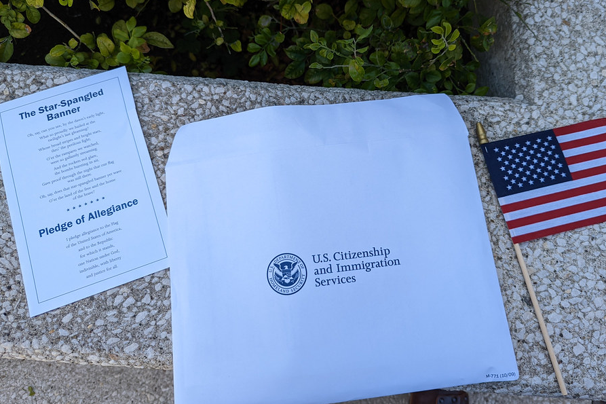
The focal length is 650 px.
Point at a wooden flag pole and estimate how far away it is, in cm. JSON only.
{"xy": [531, 290], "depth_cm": 50.0}
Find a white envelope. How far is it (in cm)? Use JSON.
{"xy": [330, 256], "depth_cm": 48.5}
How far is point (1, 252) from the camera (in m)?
0.494
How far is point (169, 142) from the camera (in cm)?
51.5
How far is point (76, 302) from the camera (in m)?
0.489
